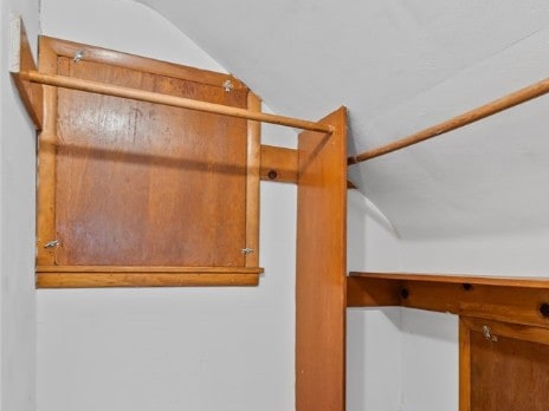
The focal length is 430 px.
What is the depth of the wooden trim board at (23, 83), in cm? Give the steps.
Opposite edges: (12, 22), (39, 130)
Real span ~ 32.3 cm
Apparent span = sqrt((39 - 12)**2 + (130 - 22)**2) = 111 px
Distance from the camera = focal length * real span / apparent span = 430 * 32.3 / 111 = 125.1 cm
